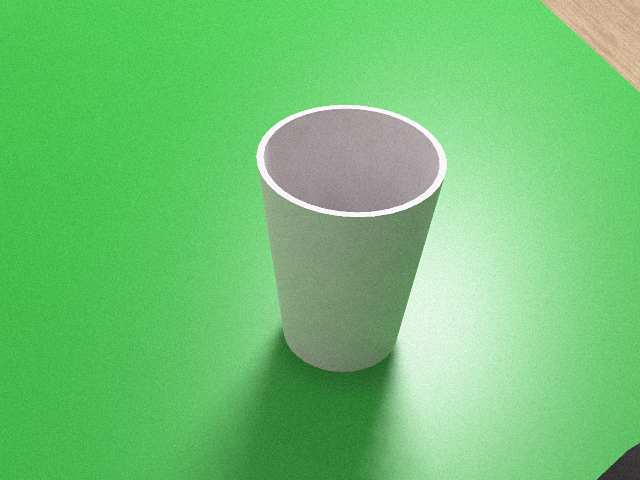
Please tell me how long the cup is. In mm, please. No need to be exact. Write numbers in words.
one hundred twenty-three millimetres
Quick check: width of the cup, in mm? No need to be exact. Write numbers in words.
seventy-one millimetres
